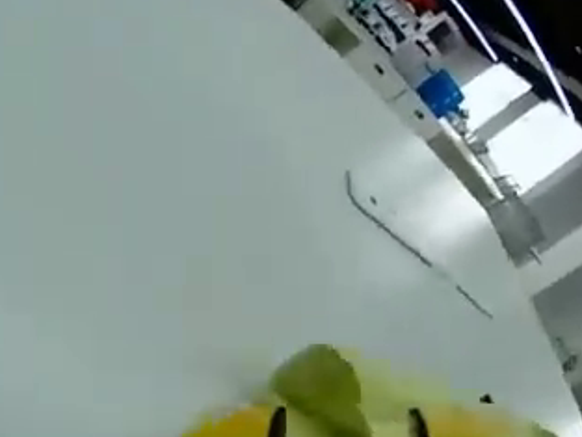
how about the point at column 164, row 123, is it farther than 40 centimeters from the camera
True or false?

false

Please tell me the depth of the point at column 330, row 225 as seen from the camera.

around 11.8 inches

